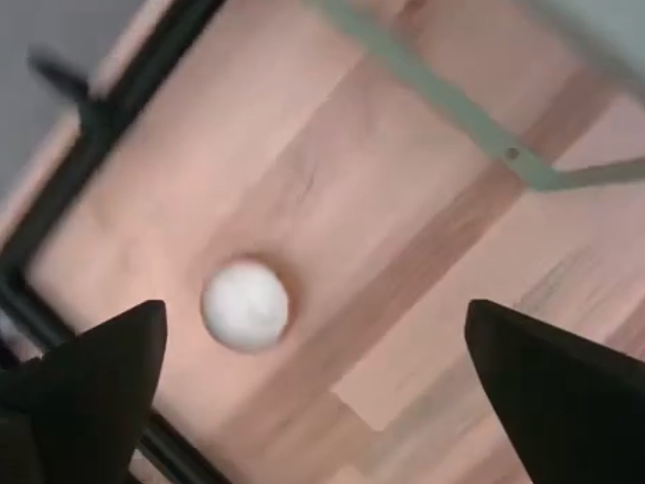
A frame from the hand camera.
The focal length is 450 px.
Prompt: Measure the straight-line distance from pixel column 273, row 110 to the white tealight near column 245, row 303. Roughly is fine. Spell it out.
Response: Thirteen centimetres.

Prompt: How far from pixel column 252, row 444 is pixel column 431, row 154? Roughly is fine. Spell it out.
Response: Twenty-three centimetres.

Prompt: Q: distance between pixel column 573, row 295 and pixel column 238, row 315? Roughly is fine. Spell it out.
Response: Twenty-one centimetres.

